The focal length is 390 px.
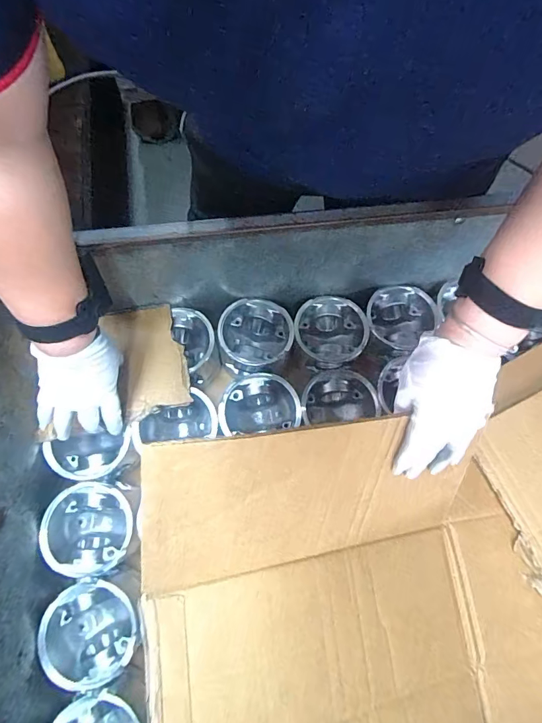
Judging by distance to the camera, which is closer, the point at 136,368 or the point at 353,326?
the point at 136,368

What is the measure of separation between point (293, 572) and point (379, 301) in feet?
1.383

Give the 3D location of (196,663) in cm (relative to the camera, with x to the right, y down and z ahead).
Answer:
(-7.2, 29.1, 37.8)

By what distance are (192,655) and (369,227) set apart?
502mm

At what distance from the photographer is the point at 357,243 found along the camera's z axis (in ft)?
1.690

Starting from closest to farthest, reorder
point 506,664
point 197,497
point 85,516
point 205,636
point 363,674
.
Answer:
point 197,497 < point 205,636 < point 363,674 < point 506,664 < point 85,516

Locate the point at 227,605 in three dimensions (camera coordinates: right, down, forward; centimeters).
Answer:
(-4.5, 24.9, 40.1)

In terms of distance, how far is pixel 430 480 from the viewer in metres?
0.445

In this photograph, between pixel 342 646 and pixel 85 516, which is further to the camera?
pixel 85 516

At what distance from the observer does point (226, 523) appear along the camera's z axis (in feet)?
1.155

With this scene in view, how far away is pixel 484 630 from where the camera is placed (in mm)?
484

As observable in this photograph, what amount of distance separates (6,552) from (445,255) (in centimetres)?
67.5

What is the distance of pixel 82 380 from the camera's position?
1.461 feet

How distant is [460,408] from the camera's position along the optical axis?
365mm

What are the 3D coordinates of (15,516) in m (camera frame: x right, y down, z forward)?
(-0.298, 0.181, 0.456)

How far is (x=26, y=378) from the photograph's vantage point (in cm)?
50.7

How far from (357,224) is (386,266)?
13.1cm

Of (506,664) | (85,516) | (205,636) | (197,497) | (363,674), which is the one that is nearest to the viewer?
(197,497)

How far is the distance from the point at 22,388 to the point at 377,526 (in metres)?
0.468

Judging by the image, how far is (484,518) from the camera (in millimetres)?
516

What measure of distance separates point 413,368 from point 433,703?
0.391 meters

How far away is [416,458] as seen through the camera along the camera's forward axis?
388mm

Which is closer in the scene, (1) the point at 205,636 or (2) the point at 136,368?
(1) the point at 205,636
